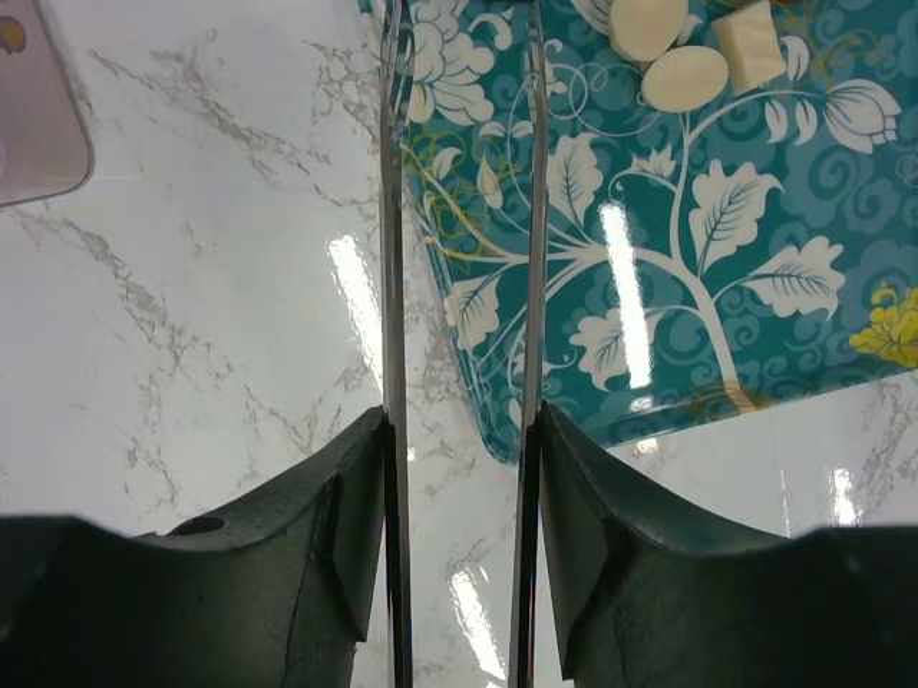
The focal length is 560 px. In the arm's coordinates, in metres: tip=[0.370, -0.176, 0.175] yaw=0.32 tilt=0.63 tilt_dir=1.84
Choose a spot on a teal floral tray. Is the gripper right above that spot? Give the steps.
Teal floral tray: pixel (735, 247)
Going straight down, the gripper lands at: (456, 310)
Error right in the picture ≈ 0.147 m
Error up in the picture ≈ 0.031 m
Picture right, in the arm's axes = (cos(yaw), sin(yaw)) = (cos(0.32), sin(0.32)) = (0.949, 0.315)
Picture up, in the arm's axes = (-sin(yaw), cos(yaw)) = (-0.315, 0.949)
Move = error right × picture right + error up × picture up = 0.147 × (0.949, 0.315) + 0.031 × (-0.315, 0.949) = (0.130, 0.076) m
Target = tip + move = (0.370, -0.176) + (0.130, 0.076) = (0.500, -0.100) m
Distance to move = √(0.130² + 0.076²) = 0.151 m
Lined up (within 0.02 m)? 0.151 ≥ 0.02, so no
